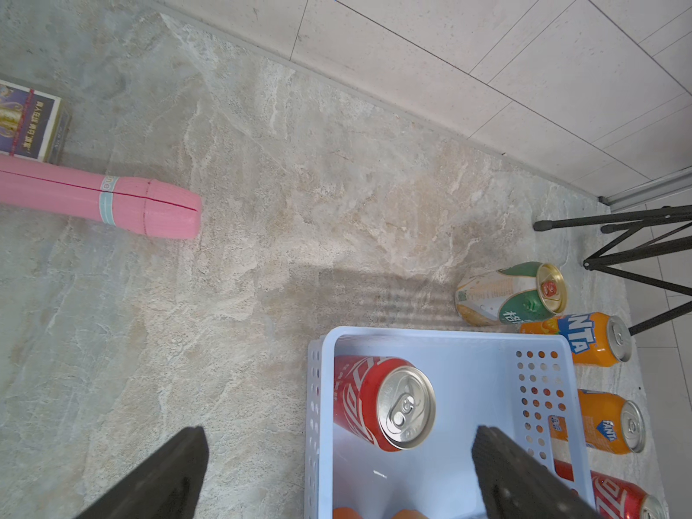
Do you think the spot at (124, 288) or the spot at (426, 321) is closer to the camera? The spot at (124, 288) sits closer.
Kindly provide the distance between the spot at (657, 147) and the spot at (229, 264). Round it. Best guess: 74 centimetres.
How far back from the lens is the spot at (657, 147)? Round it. Approximately 54 centimetres.
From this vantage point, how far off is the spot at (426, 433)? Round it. Depth: 21 centimetres.
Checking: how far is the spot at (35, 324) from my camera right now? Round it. 21 centimetres or so.
